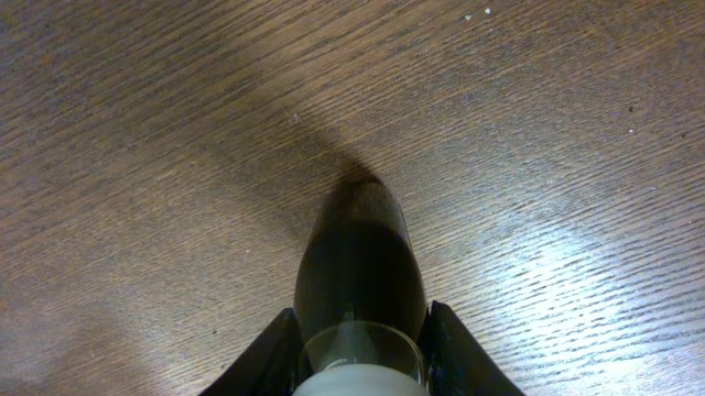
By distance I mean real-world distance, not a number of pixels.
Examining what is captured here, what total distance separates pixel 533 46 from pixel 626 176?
65 mm

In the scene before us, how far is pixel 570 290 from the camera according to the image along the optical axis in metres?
0.156

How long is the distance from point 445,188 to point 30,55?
171 mm

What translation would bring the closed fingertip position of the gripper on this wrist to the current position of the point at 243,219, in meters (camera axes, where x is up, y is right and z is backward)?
(0.025, -0.045, -0.058)

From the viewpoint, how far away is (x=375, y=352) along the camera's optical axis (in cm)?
7.2

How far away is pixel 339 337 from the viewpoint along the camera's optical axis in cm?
7.5

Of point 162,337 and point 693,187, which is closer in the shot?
point 693,187

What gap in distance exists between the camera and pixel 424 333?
8.8cm

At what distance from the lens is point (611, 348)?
6.43 inches

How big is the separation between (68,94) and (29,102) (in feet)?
0.057

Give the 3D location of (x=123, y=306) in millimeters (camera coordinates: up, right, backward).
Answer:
(-52, -107, -168)

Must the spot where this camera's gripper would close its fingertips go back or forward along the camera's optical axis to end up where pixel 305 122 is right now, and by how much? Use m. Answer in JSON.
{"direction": "forward", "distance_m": 0.046}

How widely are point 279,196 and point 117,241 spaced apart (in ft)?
0.255

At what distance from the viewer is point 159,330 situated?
171 mm

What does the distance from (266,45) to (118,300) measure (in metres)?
0.136

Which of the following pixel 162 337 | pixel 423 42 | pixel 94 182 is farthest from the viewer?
pixel 162 337

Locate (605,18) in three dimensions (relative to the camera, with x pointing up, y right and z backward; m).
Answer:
(0.064, 0.091, -0.126)

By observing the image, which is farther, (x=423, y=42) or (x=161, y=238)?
(x=161, y=238)

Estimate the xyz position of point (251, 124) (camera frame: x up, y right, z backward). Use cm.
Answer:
(2.9, -3.9, -14.2)

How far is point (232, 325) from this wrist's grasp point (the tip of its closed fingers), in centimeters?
9.6

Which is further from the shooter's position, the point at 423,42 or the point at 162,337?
the point at 162,337

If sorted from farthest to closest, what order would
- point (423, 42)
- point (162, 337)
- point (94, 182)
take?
point (162, 337) > point (94, 182) > point (423, 42)

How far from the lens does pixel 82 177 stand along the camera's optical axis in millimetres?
151

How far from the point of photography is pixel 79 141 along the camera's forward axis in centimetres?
14.6

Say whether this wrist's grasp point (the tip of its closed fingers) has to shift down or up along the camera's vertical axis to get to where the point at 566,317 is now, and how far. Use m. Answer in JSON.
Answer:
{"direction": "down", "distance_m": 0.020}

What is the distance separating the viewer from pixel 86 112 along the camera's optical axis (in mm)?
143
